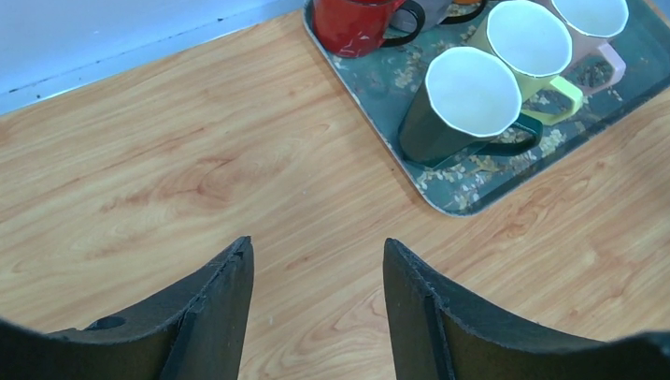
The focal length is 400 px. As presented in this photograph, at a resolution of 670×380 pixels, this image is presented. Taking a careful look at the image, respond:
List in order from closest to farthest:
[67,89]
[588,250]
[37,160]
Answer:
[37,160] < [67,89] < [588,250]

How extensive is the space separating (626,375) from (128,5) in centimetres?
46.5

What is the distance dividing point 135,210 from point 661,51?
26.96 inches

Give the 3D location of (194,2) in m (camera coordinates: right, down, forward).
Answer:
(-0.152, -0.202, 0.432)

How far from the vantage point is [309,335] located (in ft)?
1.174

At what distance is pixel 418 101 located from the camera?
346 millimetres

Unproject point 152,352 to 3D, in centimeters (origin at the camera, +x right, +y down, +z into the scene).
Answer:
(-2.6, 2.3, 5.5)

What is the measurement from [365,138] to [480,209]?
0.461 feet

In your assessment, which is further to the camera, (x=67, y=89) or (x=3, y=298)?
(x=67, y=89)

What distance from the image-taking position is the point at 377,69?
0.462 meters

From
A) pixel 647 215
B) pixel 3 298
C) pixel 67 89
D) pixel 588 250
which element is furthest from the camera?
pixel 647 215

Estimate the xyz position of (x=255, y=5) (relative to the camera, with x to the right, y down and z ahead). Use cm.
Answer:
(-9.4, -21.7, 47.5)

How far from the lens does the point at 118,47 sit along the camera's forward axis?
0.426m

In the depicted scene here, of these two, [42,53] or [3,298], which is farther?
[42,53]

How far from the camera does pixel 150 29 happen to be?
1.413 feet

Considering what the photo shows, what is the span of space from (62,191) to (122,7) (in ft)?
0.617

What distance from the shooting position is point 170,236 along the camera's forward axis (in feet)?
1.194

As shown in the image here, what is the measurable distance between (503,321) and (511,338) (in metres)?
0.014

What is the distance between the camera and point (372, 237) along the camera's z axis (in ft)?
1.310

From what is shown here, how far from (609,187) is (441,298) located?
48.1 cm

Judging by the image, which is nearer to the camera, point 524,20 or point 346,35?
point 524,20

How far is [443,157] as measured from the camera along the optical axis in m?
0.375

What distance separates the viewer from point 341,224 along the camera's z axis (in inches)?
15.66
